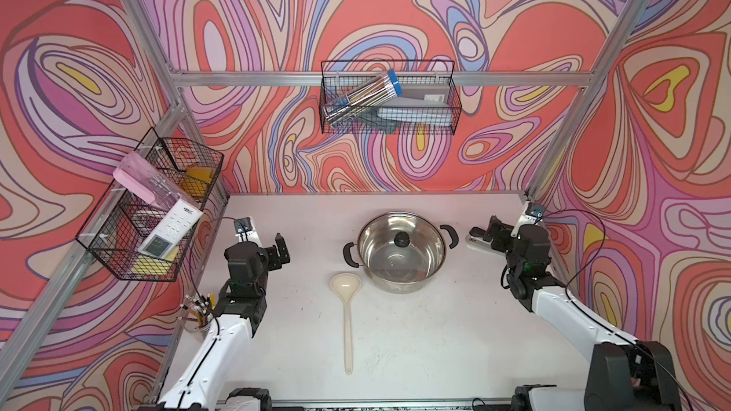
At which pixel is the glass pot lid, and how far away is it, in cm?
(400, 247), 91.5 cm
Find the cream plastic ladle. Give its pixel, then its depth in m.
(348, 285), 0.946 m
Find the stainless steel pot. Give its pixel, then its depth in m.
(396, 252), 1.059 m
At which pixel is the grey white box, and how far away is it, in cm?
(418, 104), 89.6 cm
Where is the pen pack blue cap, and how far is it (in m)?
(386, 85), 0.794 m
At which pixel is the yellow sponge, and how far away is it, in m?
(151, 266), 0.663 m
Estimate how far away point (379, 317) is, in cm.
91.8
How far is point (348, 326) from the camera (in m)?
0.89
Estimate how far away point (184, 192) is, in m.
0.80
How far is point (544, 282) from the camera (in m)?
0.64
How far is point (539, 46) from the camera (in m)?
0.87
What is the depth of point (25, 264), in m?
0.54
